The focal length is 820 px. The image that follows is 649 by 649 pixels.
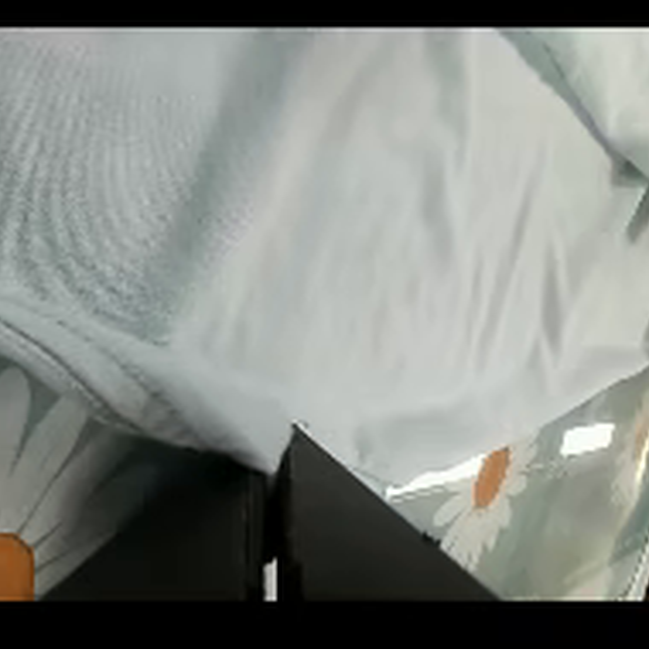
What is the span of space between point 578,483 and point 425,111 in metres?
0.397

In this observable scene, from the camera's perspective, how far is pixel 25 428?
0.648 ft

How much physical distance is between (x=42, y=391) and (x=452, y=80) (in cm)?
18.5

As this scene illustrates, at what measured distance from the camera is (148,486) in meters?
0.238

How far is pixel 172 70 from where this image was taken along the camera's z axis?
0.660ft

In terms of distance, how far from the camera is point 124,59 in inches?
7.43

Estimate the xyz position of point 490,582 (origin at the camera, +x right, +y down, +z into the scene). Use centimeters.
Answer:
(10.2, 15.9, 51.0)

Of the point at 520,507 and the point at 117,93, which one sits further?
the point at 520,507

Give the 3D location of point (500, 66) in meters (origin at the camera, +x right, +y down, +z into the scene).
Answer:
(0.068, -0.100, 0.321)

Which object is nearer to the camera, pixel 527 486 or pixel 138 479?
pixel 138 479

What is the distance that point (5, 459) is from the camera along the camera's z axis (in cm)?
19.5

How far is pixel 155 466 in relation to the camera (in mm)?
238

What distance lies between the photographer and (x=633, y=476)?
0.734m

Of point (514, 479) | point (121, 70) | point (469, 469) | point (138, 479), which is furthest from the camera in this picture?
point (514, 479)

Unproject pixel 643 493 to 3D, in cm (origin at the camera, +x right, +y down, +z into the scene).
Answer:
(30.0, 15.9, 78.8)

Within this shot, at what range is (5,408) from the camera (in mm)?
191

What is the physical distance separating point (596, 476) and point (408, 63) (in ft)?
1.476

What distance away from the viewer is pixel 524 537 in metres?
0.540

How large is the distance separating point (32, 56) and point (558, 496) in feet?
1.621

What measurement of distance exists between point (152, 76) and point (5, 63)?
40 millimetres

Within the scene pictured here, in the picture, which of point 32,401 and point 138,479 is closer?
point 32,401

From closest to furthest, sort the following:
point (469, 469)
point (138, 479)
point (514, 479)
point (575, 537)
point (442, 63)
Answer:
point (138, 479) < point (442, 63) < point (469, 469) < point (514, 479) < point (575, 537)

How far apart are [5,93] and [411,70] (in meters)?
0.150
